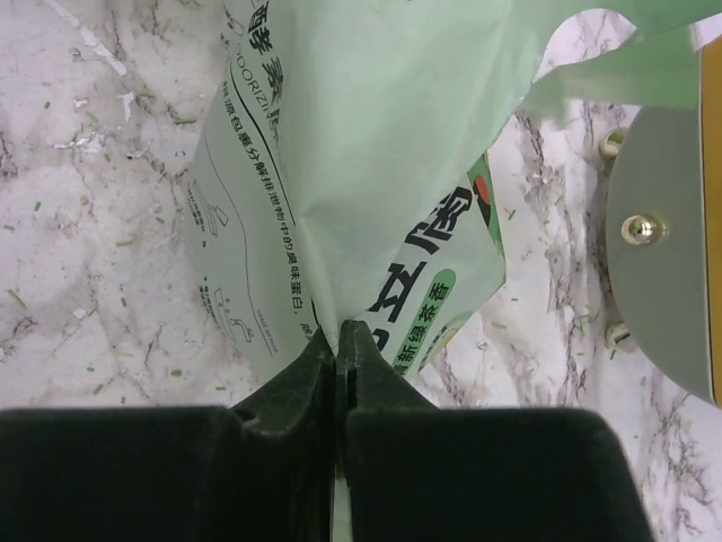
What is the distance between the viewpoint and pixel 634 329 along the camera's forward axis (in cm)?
31.2

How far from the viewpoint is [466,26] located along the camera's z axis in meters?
0.108

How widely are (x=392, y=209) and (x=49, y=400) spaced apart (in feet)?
0.816

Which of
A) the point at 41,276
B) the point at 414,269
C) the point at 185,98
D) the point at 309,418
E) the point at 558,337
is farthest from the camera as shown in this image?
the point at 558,337

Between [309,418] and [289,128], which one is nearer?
[309,418]

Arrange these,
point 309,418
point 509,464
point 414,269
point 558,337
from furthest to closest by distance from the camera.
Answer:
1. point 558,337
2. point 414,269
3. point 309,418
4. point 509,464

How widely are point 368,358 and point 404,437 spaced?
2.93 inches

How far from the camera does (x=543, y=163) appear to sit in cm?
34.8

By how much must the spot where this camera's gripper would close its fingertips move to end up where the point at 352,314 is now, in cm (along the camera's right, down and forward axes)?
(0.4, -0.6, -1.3)

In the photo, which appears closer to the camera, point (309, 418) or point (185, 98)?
point (309, 418)

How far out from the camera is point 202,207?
0.178m

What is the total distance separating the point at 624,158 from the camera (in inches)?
12.58

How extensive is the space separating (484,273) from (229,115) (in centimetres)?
11.4

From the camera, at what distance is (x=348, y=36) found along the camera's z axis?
102 millimetres

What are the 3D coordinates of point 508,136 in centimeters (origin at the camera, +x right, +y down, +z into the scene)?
(11.2, -10.5, 34.1)

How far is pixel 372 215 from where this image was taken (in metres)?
0.119

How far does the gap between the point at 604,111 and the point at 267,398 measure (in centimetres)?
39.1

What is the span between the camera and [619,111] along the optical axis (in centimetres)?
37.0

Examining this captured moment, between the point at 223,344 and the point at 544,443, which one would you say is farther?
the point at 223,344

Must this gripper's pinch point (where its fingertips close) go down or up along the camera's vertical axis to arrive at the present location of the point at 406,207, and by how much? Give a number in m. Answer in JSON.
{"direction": "up", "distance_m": 0.036}

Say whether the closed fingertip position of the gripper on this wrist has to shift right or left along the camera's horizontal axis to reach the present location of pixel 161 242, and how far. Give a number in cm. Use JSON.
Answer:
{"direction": "left", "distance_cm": 11.8}

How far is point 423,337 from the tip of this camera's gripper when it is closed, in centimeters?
4.2

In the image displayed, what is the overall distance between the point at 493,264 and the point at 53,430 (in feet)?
0.562

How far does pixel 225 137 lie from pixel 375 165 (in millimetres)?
65

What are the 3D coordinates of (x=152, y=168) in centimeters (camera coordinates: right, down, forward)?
(-13.0, -6.5, 27.4)

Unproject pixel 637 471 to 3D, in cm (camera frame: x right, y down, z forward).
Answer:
(22.5, 16.3, 36.0)

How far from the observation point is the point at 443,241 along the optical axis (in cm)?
15.6
